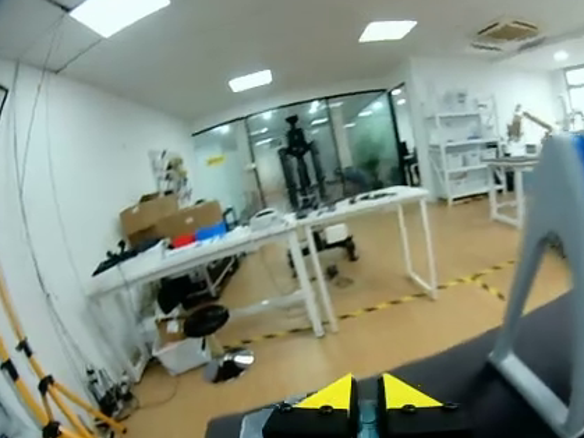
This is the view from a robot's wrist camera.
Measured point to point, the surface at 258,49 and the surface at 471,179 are 3.65m apart.
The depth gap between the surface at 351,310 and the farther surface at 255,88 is 2.90m.
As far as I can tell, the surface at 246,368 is 1.67m from the camera.
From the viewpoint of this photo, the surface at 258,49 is 3.29m away.
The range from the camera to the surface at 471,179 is 4.02m.
